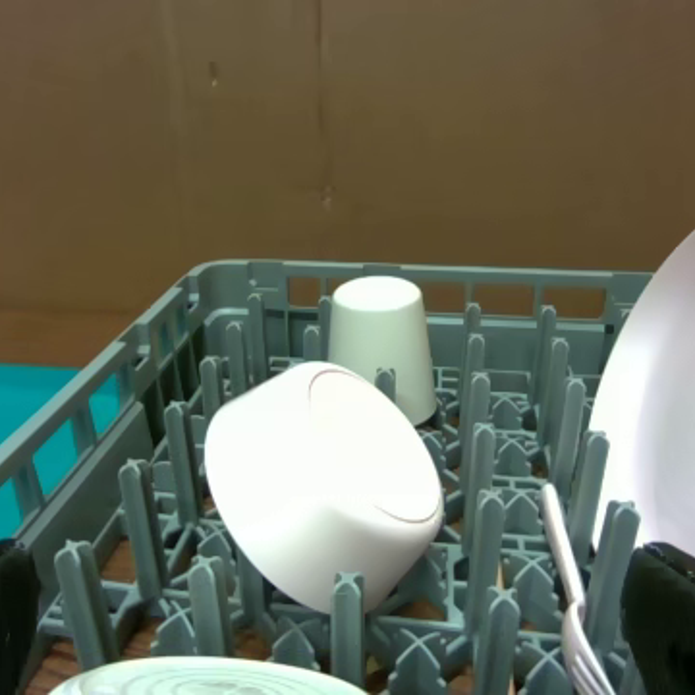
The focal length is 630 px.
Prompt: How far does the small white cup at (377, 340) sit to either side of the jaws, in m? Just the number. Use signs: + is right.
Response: +0.027

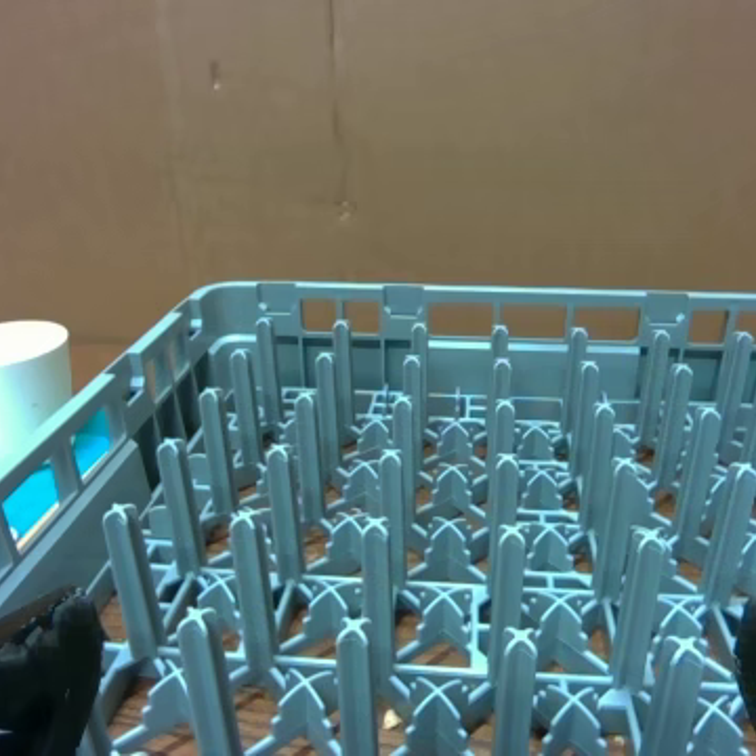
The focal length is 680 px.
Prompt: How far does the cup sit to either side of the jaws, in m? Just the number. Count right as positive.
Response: -0.256

